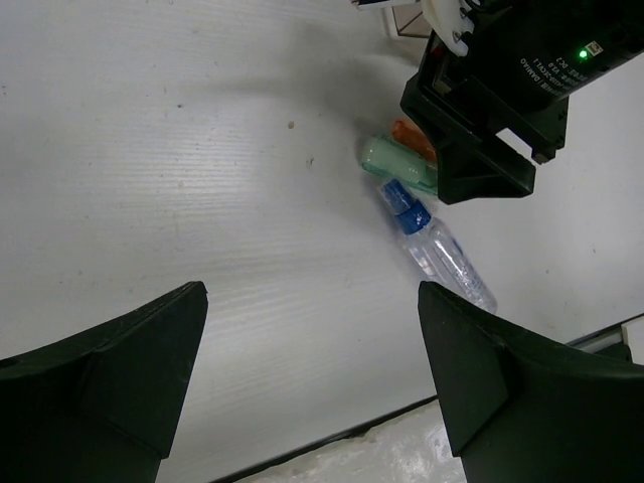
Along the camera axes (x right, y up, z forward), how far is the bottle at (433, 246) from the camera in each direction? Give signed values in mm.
(76, 1, 278)
